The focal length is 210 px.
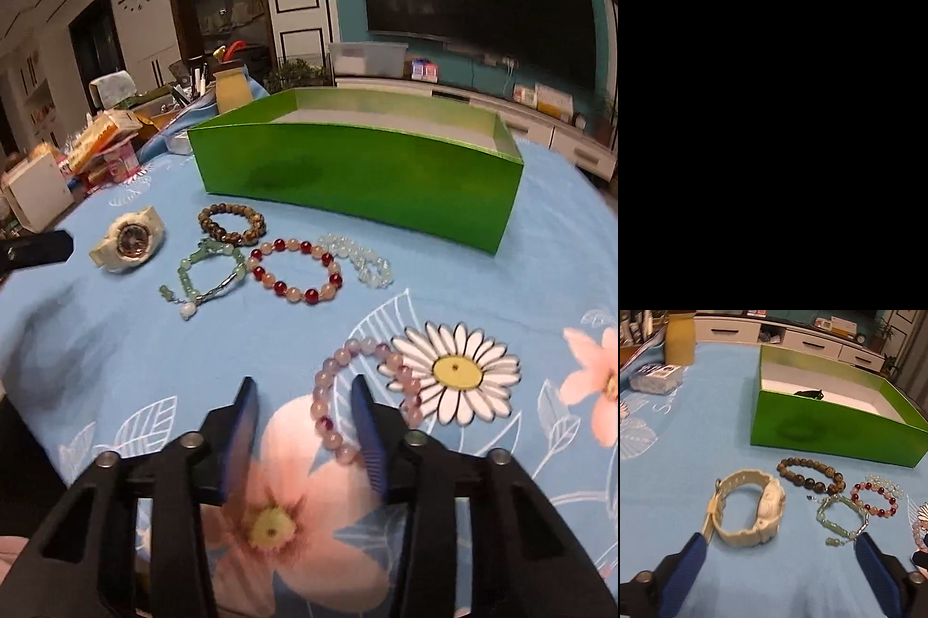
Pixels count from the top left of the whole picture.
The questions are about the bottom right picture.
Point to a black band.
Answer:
[809,394]

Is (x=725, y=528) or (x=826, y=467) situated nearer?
(x=725, y=528)

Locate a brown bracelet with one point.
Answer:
(818, 485)

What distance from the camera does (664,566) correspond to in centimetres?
7.4

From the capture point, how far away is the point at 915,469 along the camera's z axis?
0.994 feet

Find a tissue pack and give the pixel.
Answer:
[655,376]

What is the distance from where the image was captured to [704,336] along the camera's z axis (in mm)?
1509

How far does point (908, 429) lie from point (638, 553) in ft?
1.09

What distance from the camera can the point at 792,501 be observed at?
0.21 m

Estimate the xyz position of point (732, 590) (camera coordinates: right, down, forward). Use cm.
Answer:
(-3.2, 9.4, 13.5)

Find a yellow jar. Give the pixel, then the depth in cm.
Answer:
(680, 342), 35.1 cm

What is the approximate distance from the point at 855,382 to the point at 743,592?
16.69 inches

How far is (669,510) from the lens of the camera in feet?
0.56

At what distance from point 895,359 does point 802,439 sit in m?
2.87

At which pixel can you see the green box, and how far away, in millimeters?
[834, 430], 240 millimeters

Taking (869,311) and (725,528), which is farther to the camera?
(869,311)

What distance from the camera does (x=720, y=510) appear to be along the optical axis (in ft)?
0.56

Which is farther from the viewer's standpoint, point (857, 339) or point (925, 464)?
point (857, 339)

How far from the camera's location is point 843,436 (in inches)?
9.76

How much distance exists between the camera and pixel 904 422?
329 mm

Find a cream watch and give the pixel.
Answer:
(749, 511)

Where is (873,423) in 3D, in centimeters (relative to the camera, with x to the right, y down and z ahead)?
(12.1, -5.0, 23.3)

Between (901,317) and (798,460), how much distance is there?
9.410 feet
